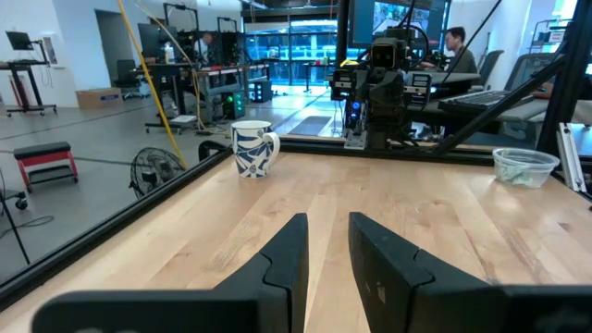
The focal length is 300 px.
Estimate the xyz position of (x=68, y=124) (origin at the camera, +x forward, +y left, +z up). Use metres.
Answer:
(4.535, 3.509, 0.694)

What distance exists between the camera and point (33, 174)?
2690 millimetres

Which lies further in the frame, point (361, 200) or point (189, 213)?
point (361, 200)

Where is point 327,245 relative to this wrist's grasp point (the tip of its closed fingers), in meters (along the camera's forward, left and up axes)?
(0.291, -0.029, -0.082)

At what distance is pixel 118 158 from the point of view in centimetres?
312.1

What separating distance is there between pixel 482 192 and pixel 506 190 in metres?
0.052

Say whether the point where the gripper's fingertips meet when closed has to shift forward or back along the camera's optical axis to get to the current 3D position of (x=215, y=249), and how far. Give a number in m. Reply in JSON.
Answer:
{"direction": "forward", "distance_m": 0.283}

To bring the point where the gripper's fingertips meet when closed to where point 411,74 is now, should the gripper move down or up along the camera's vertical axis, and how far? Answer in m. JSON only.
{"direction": "up", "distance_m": 0.194}

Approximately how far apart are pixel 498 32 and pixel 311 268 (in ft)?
15.611

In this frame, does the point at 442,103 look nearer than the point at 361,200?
No

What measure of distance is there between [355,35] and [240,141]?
0.844 metres

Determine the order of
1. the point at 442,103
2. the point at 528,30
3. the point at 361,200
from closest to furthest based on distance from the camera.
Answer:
the point at 361,200 → the point at 442,103 → the point at 528,30

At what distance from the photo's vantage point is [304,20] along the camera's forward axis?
4.603 m

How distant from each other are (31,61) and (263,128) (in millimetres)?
5576

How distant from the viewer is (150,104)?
555.3cm

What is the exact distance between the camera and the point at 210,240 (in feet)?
1.358

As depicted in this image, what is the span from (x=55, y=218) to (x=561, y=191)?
9.212 ft

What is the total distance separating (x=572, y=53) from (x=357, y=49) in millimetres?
759

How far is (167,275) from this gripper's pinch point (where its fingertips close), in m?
0.305

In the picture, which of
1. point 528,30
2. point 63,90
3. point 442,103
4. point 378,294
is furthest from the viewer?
point 63,90

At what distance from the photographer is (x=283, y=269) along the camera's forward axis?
0.066 metres

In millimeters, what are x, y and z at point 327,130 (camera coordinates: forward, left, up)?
(3504, -345, 454)

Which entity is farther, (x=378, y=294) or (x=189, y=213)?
(x=189, y=213)

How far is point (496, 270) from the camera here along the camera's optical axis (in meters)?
0.350

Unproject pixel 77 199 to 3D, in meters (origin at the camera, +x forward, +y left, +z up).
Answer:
(2.467, 1.838, -0.246)

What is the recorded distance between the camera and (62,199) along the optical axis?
8.122ft

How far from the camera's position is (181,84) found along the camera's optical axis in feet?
12.946
